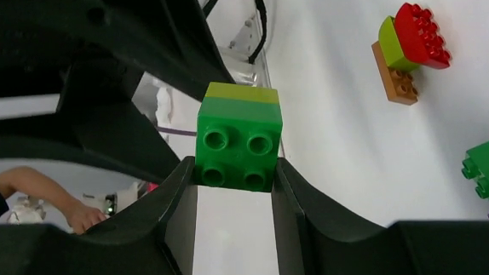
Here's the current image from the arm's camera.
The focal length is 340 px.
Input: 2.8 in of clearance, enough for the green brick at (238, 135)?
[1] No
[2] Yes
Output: [2] Yes
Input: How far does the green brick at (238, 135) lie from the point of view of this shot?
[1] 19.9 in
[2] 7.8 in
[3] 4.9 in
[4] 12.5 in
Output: [3] 4.9 in
